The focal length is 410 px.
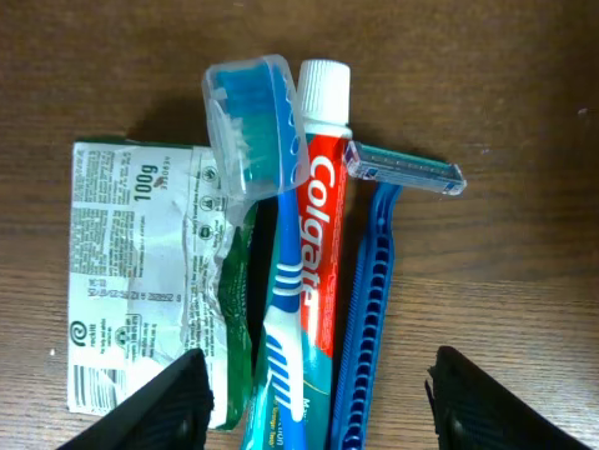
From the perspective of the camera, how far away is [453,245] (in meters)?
0.142

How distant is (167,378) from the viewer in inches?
3.11

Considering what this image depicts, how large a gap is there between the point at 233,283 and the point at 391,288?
56mm

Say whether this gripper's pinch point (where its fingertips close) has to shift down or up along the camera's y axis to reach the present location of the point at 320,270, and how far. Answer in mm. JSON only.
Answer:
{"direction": "up", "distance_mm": 20}

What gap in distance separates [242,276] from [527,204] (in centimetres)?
10.2

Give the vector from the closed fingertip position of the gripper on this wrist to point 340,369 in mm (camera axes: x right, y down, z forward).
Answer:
(10, 17, 49)

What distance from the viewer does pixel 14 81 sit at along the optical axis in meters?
0.156

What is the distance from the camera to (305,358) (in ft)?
0.429

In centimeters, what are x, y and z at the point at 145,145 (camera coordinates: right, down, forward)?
(-4.6, -2.4, 12.4)

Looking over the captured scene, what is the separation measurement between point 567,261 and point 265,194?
0.111 meters

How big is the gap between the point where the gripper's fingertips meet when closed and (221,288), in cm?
4.4

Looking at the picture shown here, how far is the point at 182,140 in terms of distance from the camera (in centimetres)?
15.0

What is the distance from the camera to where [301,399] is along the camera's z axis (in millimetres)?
124

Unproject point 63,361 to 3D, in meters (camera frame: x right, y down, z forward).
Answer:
(-0.090, 0.052, 0.159)

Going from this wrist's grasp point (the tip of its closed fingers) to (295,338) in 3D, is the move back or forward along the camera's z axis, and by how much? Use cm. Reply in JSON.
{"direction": "forward", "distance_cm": 2.6}

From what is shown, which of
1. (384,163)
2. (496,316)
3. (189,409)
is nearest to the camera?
(189,409)

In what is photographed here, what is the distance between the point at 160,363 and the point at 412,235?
92 mm

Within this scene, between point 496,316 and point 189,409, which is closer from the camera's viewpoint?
point 189,409

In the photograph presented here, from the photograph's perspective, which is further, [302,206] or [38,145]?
[38,145]

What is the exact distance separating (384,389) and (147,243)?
0.098 meters

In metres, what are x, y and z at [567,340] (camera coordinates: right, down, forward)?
(0.097, 0.042, 0.140)

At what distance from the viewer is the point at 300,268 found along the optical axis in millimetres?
120

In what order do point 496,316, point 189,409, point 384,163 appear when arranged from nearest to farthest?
1. point 189,409
2. point 384,163
3. point 496,316

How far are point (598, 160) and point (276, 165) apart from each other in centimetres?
11.5

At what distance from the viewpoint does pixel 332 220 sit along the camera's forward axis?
0.416 ft

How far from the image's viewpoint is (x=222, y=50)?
0.147 metres
